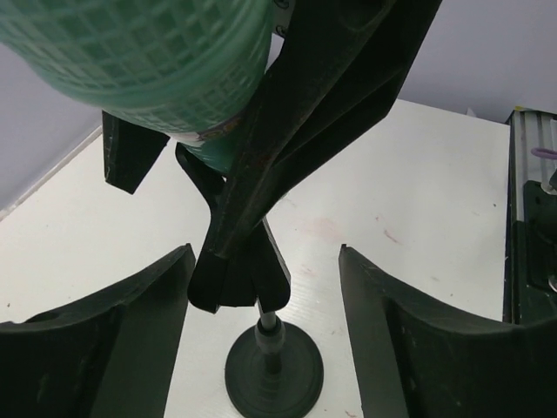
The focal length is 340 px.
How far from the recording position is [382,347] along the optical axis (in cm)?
8.8

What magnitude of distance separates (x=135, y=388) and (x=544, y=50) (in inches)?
30.45

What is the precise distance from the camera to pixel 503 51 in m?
0.608

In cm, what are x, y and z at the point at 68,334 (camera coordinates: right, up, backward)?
(-3.9, -2.3, -6.2)

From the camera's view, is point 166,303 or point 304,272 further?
point 304,272

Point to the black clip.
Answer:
(296,131)

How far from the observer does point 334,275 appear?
45.6 cm

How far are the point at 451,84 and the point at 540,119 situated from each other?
0.595 ft

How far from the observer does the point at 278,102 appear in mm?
76

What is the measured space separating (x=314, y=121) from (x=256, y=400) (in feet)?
1.127

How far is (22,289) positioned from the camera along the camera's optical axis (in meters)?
0.442

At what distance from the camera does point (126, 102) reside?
65mm

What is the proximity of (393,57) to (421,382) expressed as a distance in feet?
0.267

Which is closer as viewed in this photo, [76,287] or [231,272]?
[231,272]

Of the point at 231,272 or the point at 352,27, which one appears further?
the point at 231,272

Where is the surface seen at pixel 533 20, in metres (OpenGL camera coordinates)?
(0.420, 0.319, -0.560)

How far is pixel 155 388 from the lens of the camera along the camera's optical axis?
104 millimetres

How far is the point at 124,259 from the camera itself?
0.469 metres
